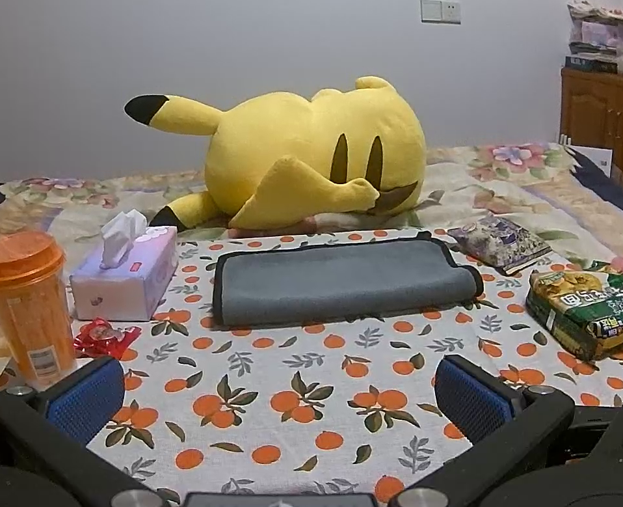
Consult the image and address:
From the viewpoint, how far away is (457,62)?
1.803m

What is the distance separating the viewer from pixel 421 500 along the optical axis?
61 mm

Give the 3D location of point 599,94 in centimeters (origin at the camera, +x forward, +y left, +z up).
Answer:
(161.6, -116.5, 62.8)

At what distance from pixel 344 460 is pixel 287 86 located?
1.649 metres

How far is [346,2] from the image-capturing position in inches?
65.76

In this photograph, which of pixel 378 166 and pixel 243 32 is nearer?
pixel 378 166

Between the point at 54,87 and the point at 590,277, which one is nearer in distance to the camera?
the point at 590,277

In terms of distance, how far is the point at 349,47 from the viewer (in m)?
1.743

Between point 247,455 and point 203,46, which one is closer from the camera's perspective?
point 247,455

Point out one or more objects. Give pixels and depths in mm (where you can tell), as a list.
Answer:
- orange cup [25, 308]: 346 mm
- orange-print cloth [279, 383]: 414 mm
- red wrapper [103, 338]: 451 mm
- grey towel [341, 282]: 552 mm
- purple packet [500, 243]: 624 mm
- yellow plush toy [311, 162]

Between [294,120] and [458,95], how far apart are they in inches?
51.72

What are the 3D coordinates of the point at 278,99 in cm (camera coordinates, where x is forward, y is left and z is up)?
(80.7, 5.6, 26.6)

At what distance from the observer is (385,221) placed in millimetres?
856

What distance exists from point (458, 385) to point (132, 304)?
441 millimetres

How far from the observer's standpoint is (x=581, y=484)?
59 mm

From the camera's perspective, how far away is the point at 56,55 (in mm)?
1597

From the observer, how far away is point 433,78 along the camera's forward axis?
182.0 centimetres

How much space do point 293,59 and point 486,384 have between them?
179.7 centimetres
